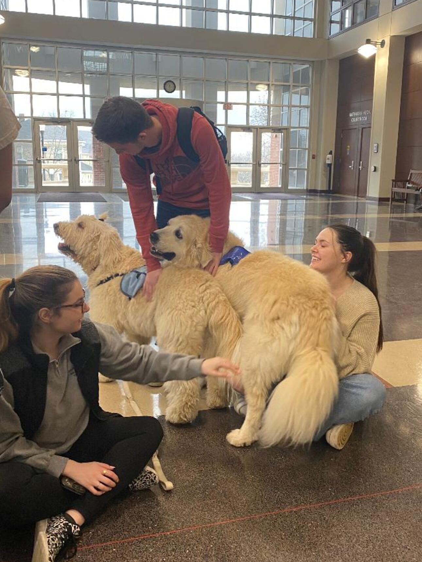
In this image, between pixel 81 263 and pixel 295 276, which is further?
pixel 81 263

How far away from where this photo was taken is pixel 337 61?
1866 centimetres

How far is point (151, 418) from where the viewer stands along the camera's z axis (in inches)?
83.5

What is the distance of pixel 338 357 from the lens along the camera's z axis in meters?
2.35

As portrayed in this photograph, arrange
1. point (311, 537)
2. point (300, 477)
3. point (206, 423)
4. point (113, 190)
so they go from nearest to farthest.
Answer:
1. point (311, 537)
2. point (300, 477)
3. point (206, 423)
4. point (113, 190)

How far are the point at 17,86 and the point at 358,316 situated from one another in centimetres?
1843

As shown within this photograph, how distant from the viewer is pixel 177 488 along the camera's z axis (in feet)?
6.84

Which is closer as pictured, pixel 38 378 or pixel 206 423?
pixel 38 378

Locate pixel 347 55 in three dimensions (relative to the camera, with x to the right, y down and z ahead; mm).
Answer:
(5183, -8582, 17847)

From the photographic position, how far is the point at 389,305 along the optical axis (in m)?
4.64

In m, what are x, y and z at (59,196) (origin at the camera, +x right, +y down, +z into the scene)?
(-5.06, -2.84, 16.35)

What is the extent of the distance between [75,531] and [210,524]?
485 millimetres

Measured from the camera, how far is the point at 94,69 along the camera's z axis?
17.8m

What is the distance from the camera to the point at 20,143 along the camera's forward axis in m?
18.1

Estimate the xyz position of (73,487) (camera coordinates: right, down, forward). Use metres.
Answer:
(-0.50, 0.75, 1.82)

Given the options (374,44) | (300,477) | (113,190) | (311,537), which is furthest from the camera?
(113,190)

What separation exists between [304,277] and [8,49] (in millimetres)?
18485

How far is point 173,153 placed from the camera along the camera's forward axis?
2669 mm

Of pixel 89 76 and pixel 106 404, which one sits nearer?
pixel 106 404

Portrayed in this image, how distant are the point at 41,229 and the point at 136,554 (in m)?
7.84

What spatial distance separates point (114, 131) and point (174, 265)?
804 mm

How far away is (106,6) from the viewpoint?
692 inches

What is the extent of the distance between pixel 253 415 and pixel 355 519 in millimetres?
637
